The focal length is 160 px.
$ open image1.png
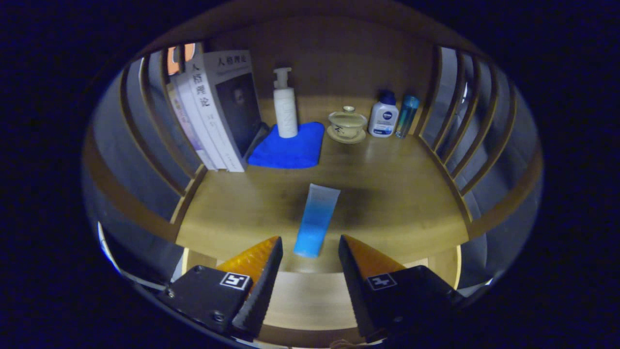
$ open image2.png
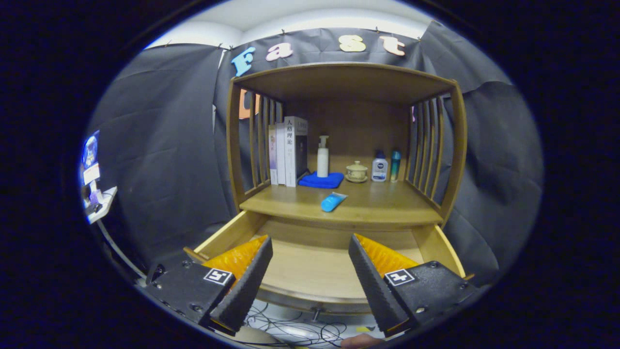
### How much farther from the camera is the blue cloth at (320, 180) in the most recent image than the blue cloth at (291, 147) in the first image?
0.243 m

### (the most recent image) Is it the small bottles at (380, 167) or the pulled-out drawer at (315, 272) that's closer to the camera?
The pulled-out drawer

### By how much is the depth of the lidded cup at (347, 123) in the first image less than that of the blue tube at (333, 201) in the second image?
0.078 m

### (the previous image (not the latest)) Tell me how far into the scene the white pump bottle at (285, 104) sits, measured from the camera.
Roughly 0.277 m

